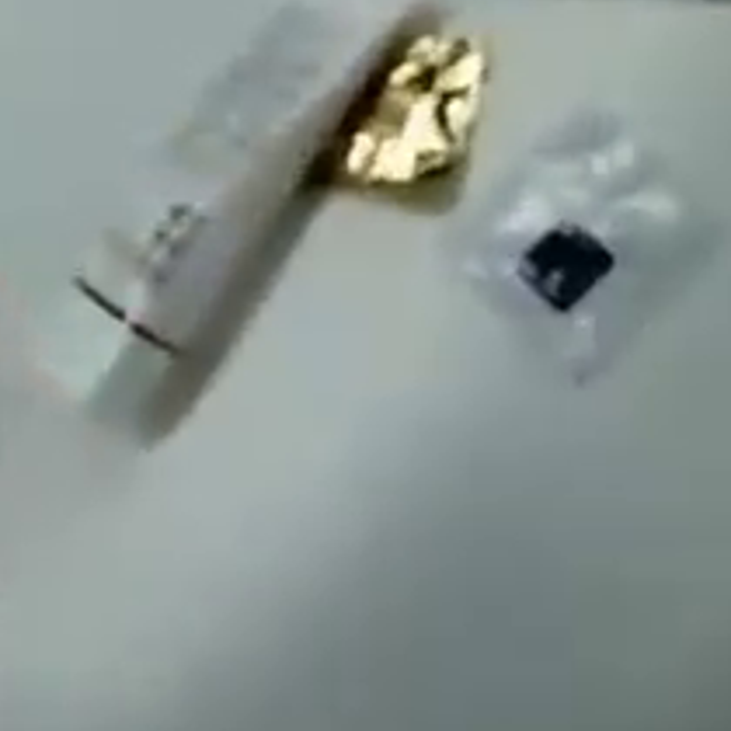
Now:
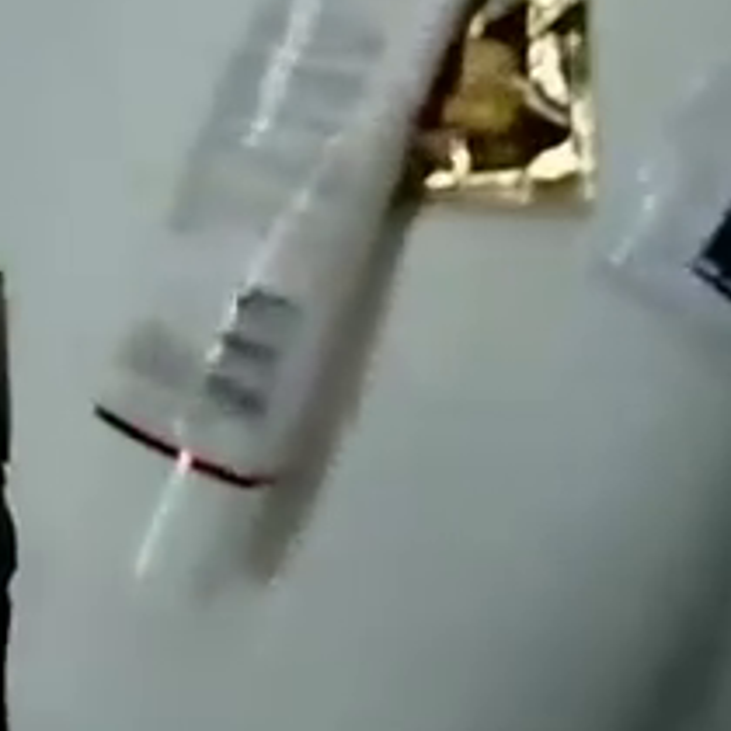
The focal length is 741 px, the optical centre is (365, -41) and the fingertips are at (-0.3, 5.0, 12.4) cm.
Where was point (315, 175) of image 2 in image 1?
[253, 149]
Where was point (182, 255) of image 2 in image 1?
[154, 190]
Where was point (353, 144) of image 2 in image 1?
[282, 132]
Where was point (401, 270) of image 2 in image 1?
[308, 234]
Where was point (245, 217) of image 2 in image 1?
[198, 168]
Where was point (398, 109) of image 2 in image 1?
[316, 113]
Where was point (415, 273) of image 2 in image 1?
[317, 237]
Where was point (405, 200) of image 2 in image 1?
[318, 182]
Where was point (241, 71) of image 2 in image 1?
[225, 82]
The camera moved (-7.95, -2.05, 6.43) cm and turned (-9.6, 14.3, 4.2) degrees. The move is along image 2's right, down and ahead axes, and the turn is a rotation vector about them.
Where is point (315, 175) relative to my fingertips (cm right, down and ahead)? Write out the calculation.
Match in image 1: (253, 149)
Lens distortion: small
Corrected for the turn = (253, 149) rotated by (9.6, -14.3, -4.2) degrees = (69, 44)
Shift in x = 69 - 315 = -246 px
Pixels from centre = 69 - 365 = -296 px
Depth = (focal length * move right - pixels from centre * move ahead) / shift = (741 * (-7.95) - (-296) * 6.43) / (-246) = (-5890.95 - (-1903.28)) / (-246) = -3987.67 / (-246) = 16.2 cm
Right of the camera ≈ -1.1 cm
Down from the camera ≈ 4.9 cm
Offset = (right, down, depth) - fingertips = (-1.1, 4.9, 16.2) - (-0.3, 5.0, 12.4) = (-0.8, -0.1, 3.8) cm
Between the fingers? no
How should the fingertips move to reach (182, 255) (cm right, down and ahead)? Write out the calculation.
Match in image 1: (154, 190)
Lens distortion: large, but it has little effect on this depth
Corrected for the turn = (154, 190) rotated by (9.6, -14.3, -4.2) degrees = (-37, 99)
Shift in x = -37 - 182 = -219 px
Pixels from centre = -37 - 365 = -402 px
Depth = (focal length * move right - pixels from centre * move ahead) / shift = (741 * (-7.95) - (-402) * 6.43) / (-219) = (-5890.95 - (-2584.86)) / (-219) = -3306.09 / (-219) = 15.1 cm
Right of the camera ≈ -4.0 cm
Down from the camera ≈ 6.5 cm
Offset = (right, down, depth) - fingertips = (-4.0, 6.5, 15.1) - (-0.3, 5.0, 12.4) = (-3.7, 1.5, 2.7) cm
Between the fingers? no
